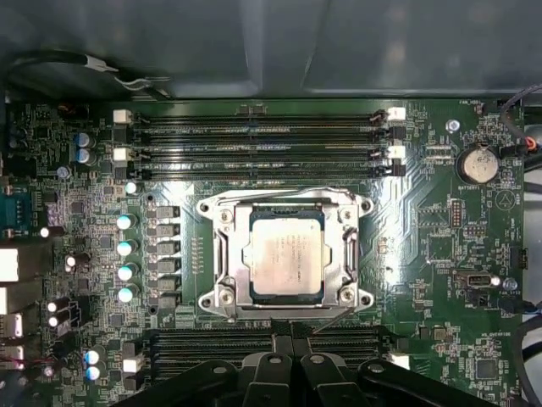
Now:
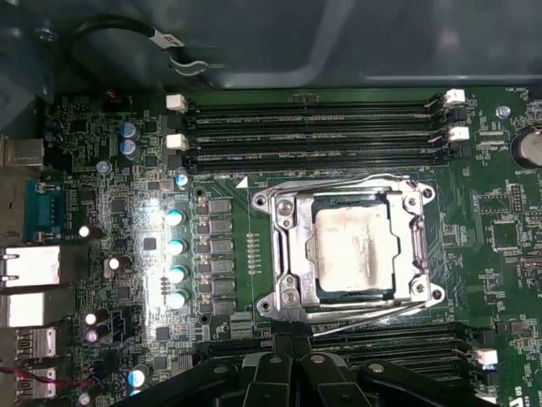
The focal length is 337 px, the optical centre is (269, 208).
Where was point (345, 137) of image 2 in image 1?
[288, 149]
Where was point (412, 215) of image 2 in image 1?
[347, 227]
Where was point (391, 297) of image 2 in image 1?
[320, 301]
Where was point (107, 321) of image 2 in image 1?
[67, 309]
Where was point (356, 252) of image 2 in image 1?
[289, 260]
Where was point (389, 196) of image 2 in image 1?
[325, 209]
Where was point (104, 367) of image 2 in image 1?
[64, 347]
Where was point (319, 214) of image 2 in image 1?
[257, 224]
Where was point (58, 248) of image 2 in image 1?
[16, 250]
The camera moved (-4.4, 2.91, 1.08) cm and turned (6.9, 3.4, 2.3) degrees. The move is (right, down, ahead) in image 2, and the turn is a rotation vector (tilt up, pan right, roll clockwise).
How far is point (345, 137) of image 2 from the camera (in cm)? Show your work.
Match in image 1: (288, 149)
Lens distortion: small
Without the rotation = (288, 149) rotated by (-6.9, -3.4, -2.3) degrees = (266, 190)
Shift in x = 266 − 345 = -79 px
Pixels from centre = 266 − 269 = -3 px
Depth = (focal length × move right − pixels from centre × move ahead) / shift = (337 × (-4.4) − (-3) × 1.08) / (-79) = (-1482.8 − (-3.24)) / (-79) = -1479.56 / (-79) = 18.7 cm
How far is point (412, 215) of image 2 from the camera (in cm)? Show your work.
Match in image 1: (347, 227)
Lens distortion: small
Without the rotation = (347, 227) rotated by (-6.9, -3.4, -2.3) degrees = (329, 265)
Shift in x = 329 − 412 = -83 px
Pixels from centre = 329 − 269 = 60 px
Depth = (focal length × move right − pixels from centre × move ahead) / shift = (337 × (-4.4) − 60 × 1.08) / (-83) = (-1482.8 − 64.8) / (-83) = -1547.6 / (-83) = 18.6 cm
